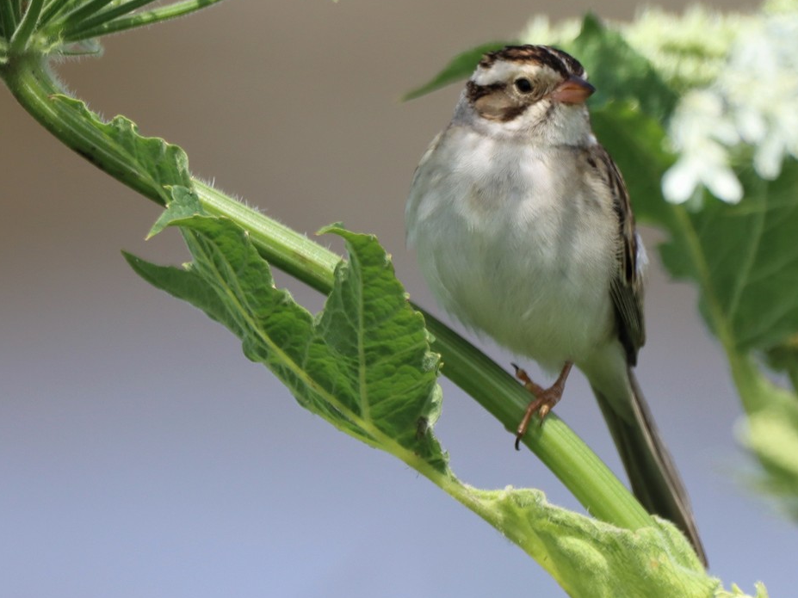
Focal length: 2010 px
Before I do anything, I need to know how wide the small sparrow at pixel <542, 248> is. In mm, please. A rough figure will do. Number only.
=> 45
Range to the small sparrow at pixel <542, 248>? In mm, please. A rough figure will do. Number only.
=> 418
